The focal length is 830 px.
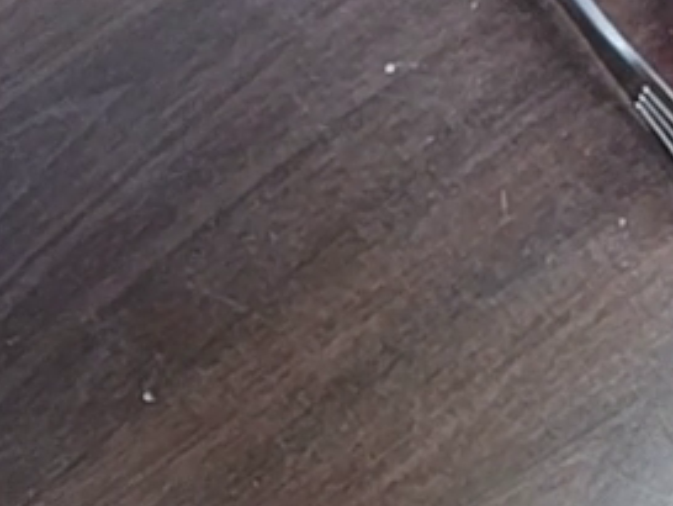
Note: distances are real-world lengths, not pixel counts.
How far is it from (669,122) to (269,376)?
0.154m

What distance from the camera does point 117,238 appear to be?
10.23 inches

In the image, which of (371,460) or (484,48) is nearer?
(371,460)

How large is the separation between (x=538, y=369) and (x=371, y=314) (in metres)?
0.055

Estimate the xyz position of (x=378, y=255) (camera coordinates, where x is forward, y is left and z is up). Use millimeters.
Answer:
(258, -13, -1)

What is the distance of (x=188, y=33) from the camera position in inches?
10.75

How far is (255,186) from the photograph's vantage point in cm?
26.3

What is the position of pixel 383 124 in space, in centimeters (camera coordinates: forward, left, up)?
(26.6, -1.5, 4.1)

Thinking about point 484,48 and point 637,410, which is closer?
point 637,410

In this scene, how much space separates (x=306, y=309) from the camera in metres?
0.255

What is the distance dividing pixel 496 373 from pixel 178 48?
149 millimetres

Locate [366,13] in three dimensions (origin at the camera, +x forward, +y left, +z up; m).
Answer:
(0.273, -0.009, 0.081)

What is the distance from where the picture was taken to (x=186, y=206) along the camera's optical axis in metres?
0.262

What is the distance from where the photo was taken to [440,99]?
0.878ft

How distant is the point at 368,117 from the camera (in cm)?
26.6

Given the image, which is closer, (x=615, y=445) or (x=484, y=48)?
(x=615, y=445)

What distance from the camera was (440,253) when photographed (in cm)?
25.8

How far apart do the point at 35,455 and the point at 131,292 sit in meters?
0.061

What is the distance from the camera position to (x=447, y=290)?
0.839 feet

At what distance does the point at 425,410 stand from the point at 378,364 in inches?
0.80
